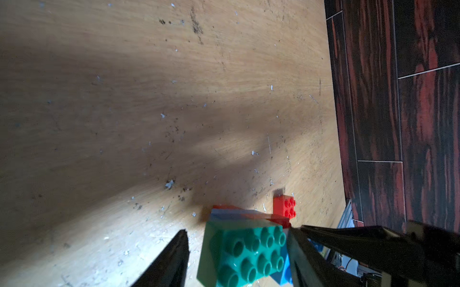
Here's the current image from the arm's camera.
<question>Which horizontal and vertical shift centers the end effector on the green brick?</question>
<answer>0.002 metres to the right, 0.009 metres down.</answer>
